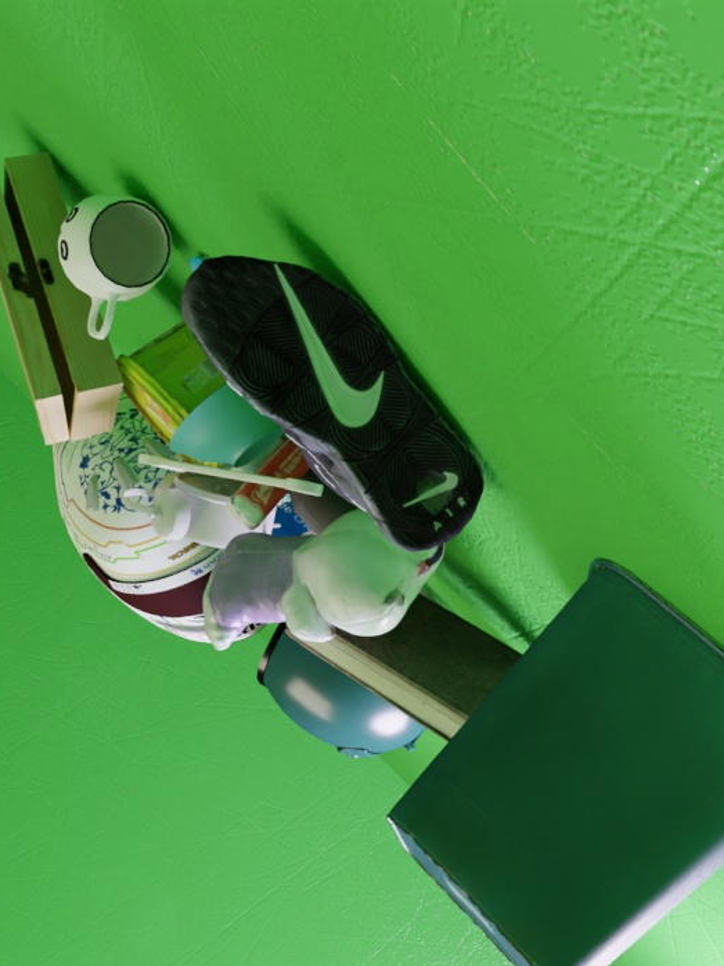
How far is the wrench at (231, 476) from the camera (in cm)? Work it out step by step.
Opposite edges: (136, 458), (323, 491)
Physical size parallel to the image plane ≈ 16.4 cm
Size in the image = √((323 − 136)² + (491 − 458)²) = 190 px
Focal length ≈ 1270 px
Distance = focal length × physical size ÷ size in the image = 1270 × 16.4 ÷ 190 = 109.6 cm
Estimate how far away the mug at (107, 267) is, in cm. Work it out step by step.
Opposite edges: (100, 194), (100, 341)
Physical size parallel to the image plane ≈ 12.3 cm
Size in the image = 341 − 194 = 147 px
Distance = focal length × physical size ÷ size in the image = 1270 × 12.3 ÷ 147 = 106.3 cm
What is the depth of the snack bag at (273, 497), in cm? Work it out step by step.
Opposite edges: (287, 437), (262, 531)
Physical size parallel to the image plane ≈ 8.7 cm
Size in the image = √((287 − 262)² + (531 − 437)²) = 97 px
Distance = focal length × physical size ÷ size in the image = 1270 × 8.7 ÷ 97 = 113.9 cm
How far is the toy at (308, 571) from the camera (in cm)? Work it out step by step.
Opposite edges: (207, 584), (439, 562)
Physical size parallel to the image plane ≈ 19.9 cm
Size in the image = √((439 − 207)² + (584 − 562)²) = 233 px
Distance = focal length × physical size ÷ size in the image = 1270 × 19.9 ÷ 233 = 108.5 cm
